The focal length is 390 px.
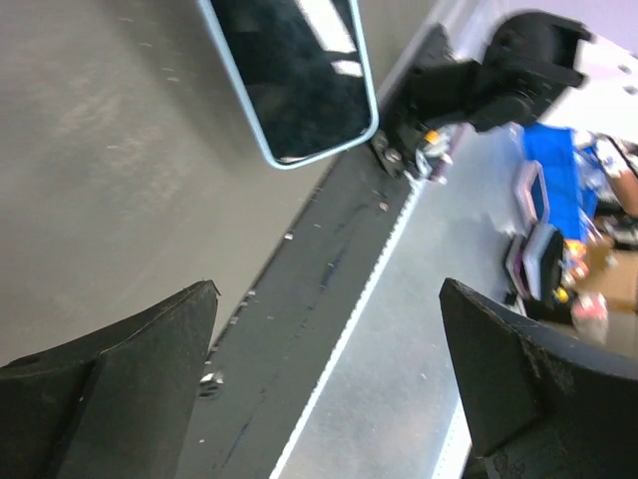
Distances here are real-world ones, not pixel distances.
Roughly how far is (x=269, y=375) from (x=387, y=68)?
1.016ft

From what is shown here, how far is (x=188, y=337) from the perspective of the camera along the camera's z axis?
0.121 meters

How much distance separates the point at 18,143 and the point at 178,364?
0.463 ft

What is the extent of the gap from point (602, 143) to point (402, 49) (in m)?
0.680

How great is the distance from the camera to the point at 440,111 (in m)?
0.385

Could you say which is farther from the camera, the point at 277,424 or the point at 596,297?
the point at 596,297

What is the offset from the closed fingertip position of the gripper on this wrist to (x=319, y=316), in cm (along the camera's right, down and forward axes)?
(-0.5, 4.8, 19.2)

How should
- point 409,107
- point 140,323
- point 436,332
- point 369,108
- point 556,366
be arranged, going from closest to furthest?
point 556,366 < point 140,323 < point 369,108 < point 409,107 < point 436,332

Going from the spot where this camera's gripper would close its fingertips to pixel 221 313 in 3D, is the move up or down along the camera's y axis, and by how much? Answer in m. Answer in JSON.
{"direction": "down", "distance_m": 0.032}

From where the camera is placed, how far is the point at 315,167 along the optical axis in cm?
32.6

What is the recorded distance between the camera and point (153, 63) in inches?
8.58

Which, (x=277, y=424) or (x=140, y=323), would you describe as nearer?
(x=140, y=323)

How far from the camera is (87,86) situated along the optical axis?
0.195m

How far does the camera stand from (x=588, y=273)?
12.566ft

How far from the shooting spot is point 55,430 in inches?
2.50

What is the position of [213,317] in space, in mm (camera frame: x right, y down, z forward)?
(-42, 30, 149)

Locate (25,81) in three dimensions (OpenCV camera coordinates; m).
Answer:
(-0.136, -0.072, 0.176)

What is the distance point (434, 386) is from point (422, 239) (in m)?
0.219

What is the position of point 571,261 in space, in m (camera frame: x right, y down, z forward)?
(1.753, 0.154, 2.733)

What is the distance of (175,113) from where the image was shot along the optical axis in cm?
23.1

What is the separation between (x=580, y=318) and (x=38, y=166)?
444.6 cm

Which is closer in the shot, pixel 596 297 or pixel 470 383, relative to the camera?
pixel 470 383

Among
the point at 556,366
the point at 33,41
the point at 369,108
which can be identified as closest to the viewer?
the point at 556,366

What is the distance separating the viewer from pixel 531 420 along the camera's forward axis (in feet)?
0.268

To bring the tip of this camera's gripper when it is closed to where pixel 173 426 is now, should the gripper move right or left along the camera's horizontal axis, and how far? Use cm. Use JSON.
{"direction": "left", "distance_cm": 4.4}

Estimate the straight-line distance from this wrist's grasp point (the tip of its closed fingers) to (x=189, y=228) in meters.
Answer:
0.132

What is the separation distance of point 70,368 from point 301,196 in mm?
257
